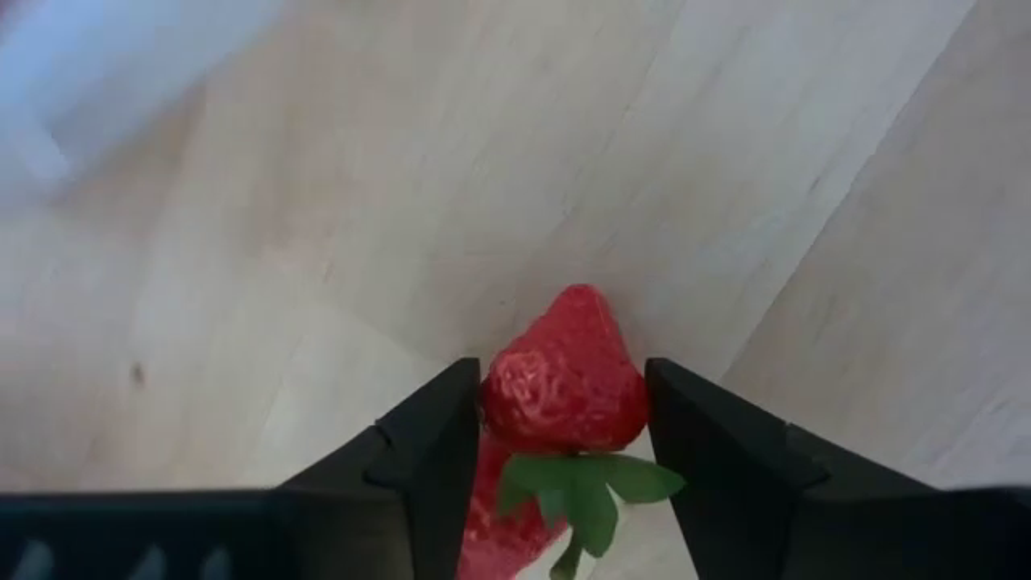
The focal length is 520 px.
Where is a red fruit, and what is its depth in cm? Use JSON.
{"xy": [564, 393], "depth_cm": 9.2}
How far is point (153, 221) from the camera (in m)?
0.136
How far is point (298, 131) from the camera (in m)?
0.125
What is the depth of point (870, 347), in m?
0.110
